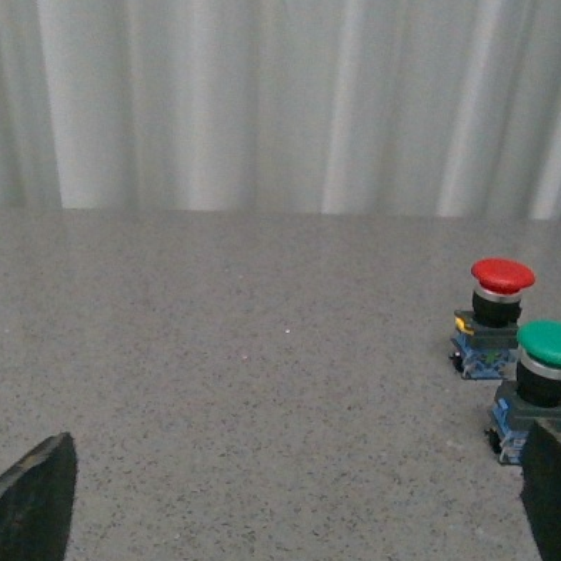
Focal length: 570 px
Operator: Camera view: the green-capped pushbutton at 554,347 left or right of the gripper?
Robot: right
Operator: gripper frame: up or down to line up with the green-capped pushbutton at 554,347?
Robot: down
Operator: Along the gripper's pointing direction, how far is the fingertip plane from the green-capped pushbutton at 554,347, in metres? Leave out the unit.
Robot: 0.159
